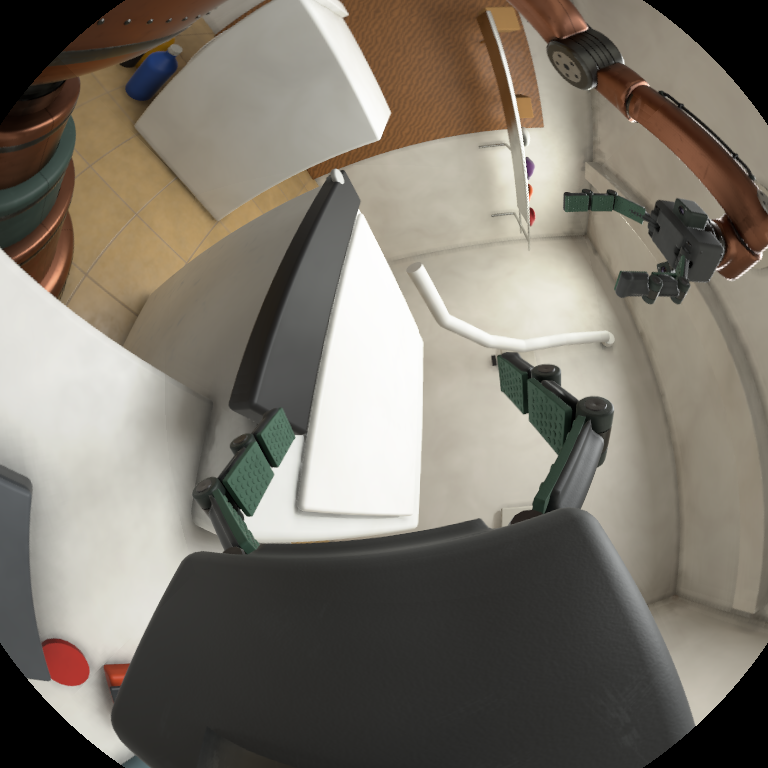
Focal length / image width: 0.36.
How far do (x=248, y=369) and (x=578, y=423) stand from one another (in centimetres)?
23.0

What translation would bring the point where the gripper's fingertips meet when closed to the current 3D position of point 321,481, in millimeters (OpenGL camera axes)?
(-82, -113, -161)

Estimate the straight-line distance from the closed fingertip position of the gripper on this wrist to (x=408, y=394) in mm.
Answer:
572

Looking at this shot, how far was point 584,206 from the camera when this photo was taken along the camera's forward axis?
0.235 m

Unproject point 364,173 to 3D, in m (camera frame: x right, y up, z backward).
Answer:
(-0.176, 1.898, -2.017)

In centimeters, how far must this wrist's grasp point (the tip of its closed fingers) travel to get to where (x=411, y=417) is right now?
58.6

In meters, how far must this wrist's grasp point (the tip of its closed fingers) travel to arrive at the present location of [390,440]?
0.422

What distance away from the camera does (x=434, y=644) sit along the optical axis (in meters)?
0.025

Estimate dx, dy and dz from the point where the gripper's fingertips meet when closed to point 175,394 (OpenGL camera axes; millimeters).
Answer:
(-229, -2, -73)

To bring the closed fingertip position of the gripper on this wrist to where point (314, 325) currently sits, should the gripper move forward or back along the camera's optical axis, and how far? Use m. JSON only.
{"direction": "forward", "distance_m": 0.121}

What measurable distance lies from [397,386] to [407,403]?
0.085m

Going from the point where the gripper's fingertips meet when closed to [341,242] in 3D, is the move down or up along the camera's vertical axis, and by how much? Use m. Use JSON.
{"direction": "up", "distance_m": 0.215}

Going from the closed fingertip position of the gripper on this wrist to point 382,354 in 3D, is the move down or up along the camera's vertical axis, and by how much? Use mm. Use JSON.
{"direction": "up", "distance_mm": 71}

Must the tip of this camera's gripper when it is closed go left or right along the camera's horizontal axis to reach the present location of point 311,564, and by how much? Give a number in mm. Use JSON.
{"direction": "left", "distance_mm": 17}

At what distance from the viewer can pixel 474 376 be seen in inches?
79.80

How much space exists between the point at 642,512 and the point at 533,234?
8.962 feet

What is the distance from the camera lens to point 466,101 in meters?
1.270

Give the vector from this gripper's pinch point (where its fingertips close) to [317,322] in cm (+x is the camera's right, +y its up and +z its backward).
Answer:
(-7.7, 7.7, -12.7)

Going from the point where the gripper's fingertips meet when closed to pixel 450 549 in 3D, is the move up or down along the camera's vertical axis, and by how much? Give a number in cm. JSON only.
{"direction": "down", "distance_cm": 1.8}

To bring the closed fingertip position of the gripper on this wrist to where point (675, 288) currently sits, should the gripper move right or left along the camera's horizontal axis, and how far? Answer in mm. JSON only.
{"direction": "right", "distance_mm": 268}
